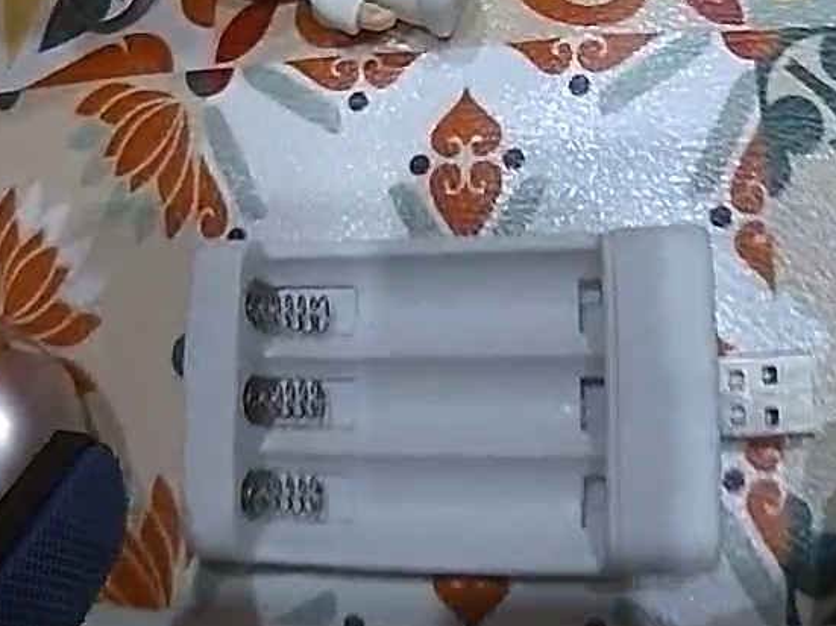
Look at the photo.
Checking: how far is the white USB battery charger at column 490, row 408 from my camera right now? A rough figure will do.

5 inches

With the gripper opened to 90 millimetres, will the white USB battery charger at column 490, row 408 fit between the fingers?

yes

